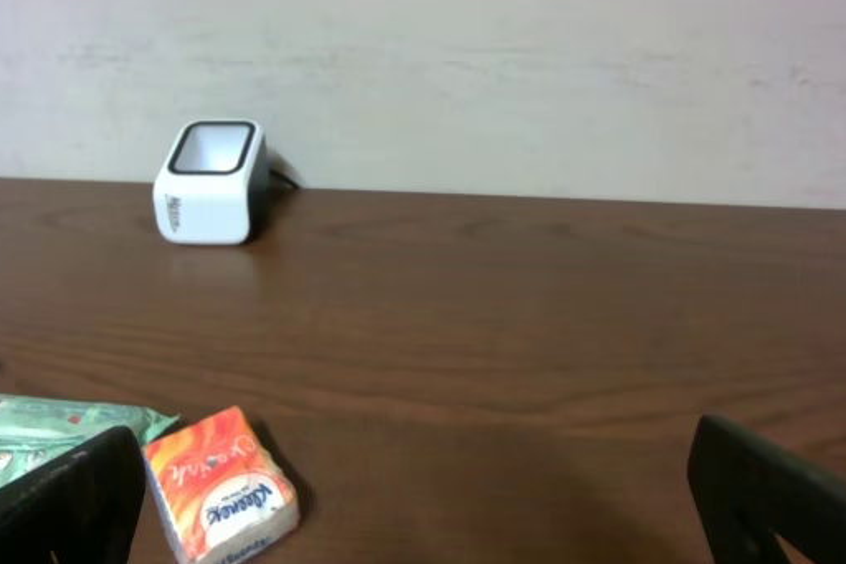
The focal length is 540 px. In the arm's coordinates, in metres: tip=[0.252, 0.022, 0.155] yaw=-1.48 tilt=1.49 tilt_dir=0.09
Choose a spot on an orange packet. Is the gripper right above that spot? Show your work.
Orange packet: pixel (225, 497)
Where the gripper would land: below the picture
Offset right in the picture ≈ -0.083 m
Offset up in the picture ≈ 0.093 m
Picture right, in the arm's axes = (cos(yaw), sin(yaw)) = (cos(-1.48), sin(-1.48)) = (0.091, -0.996)
Picture up, in the arm's axes = (-sin(yaw), cos(yaw)) = (0.996, 0.091)
Move = offset right · picture right + offset up · picture up = -0.083 · (0.091, -0.996) + 0.093 · (0.996, 0.091) = (0.085, 0.091) m
New position = tip + move = (0.252, 0.022) + (0.085, 0.091) = (0.337, 0.113) m
Length of the move = √(0.085² + 0.091²) = 0.125 m
Lined up (within 0.02 m)? 0.125 ≥ 0.02, so no
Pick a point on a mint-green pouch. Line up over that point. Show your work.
Mint-green pouch: pixel (12, 430)
Where the gripper would land: below the picture
Offset right in the picture ≈ -0.207 m
Offset up in the picture ≈ 0.133 m
Picture right, in the arm's axes = (cos(yaw), sin(yaw)) = (cos(-1.48), sin(-1.48)) = (0.091, -0.996)
Picture up, in the arm's axes = (-sin(yaw), cos(yaw)) = (0.996, 0.091)
Move = offset right · picture right + offset up · picture up = -0.207 · (0.091, -0.996) + 0.133 · (0.996, 0.091) = (0.114, 0.218) m
New position = tip + move = (0.252, 0.022) + (0.114, 0.218) = (0.366, 0.240) m
Length of the move = √(0.114² + 0.218²) = 0.246 m
Lined up before the move (within 0.02 m)? 0.246 ≥ 0.02, so no
